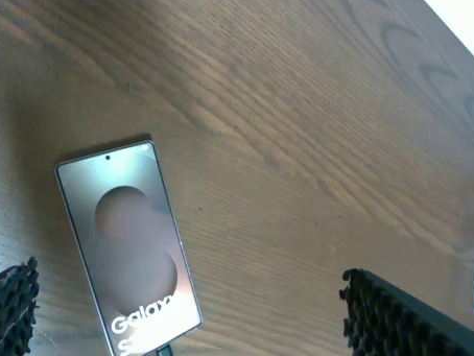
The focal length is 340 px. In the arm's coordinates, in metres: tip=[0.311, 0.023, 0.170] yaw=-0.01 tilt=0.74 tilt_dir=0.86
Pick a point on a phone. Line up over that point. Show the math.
Phone: pixel (111, 183)
Spot straight below the gripper: (75, 232)
Offset right in the image ≈ 0.024 m
Offset up in the image ≈ 0.036 m
Image right, in the arm's axes = (cos(yaw), sin(yaw)) = (cos(-0.01), sin(-0.01)) = (1.000, -0.010)
Image up, in the arm's axes = (-sin(yaw), cos(yaw)) = (0.010, 1.000)
Move = offset right × image right + offset up × image up = 0.024 × (1.000, -0.010) + 0.036 × (0.010, 1.000) = (0.024, 0.036) m
Goal = tip + move = (0.311, 0.023) + (0.024, 0.036) = (0.335, 0.059) m
Distance to move = √(0.024² + 0.036²) = 0.043 m
Already lined up (within 0.02 m)? 0.043 ≥ 0.02, so no
